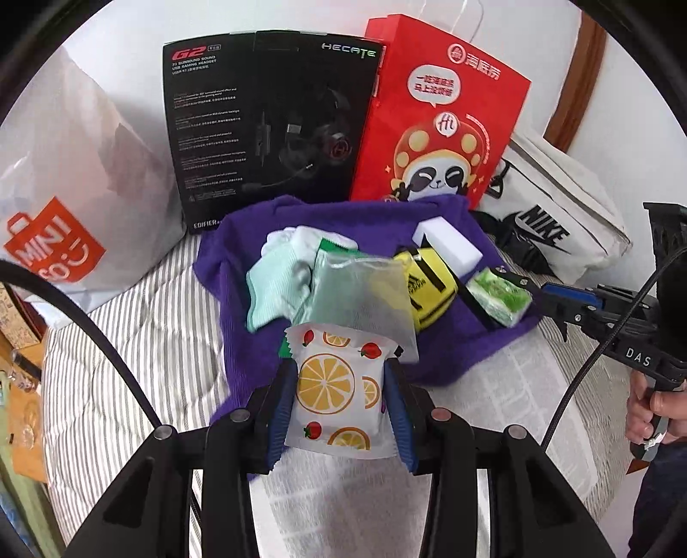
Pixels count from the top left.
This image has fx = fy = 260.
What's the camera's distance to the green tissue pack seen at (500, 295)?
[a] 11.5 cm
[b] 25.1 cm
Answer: b
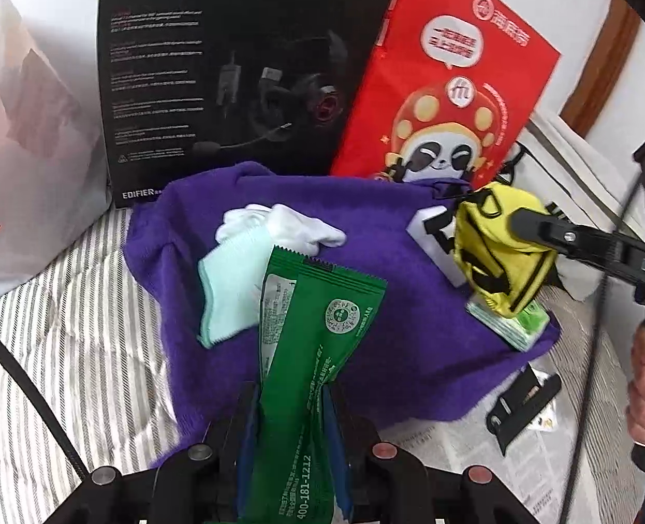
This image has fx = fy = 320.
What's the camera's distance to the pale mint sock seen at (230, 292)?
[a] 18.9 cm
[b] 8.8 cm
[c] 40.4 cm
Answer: a
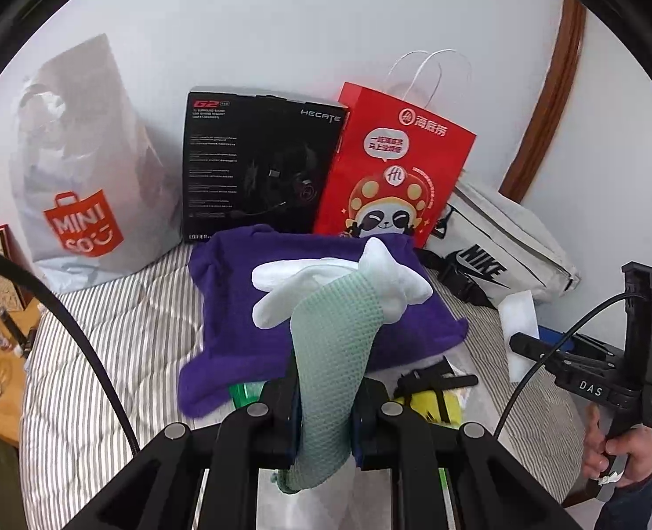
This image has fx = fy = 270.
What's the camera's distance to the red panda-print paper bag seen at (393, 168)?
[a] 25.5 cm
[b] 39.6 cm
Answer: b
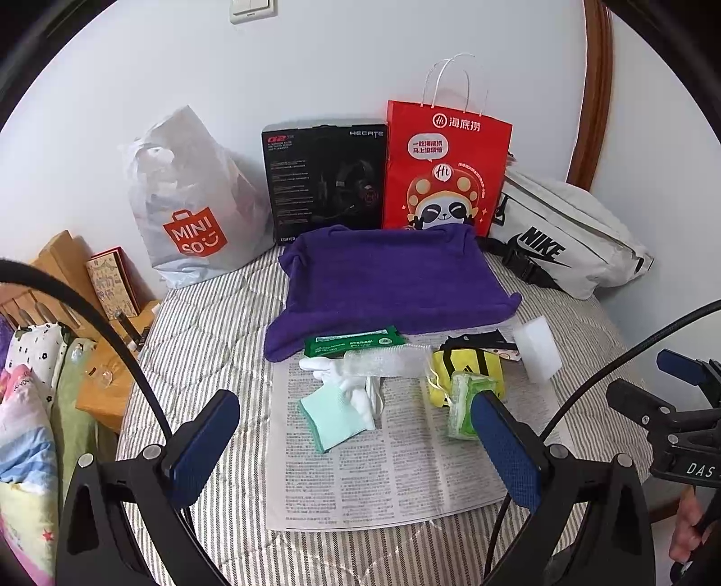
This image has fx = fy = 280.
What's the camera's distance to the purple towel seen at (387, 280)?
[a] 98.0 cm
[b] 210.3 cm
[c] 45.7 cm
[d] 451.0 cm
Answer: c
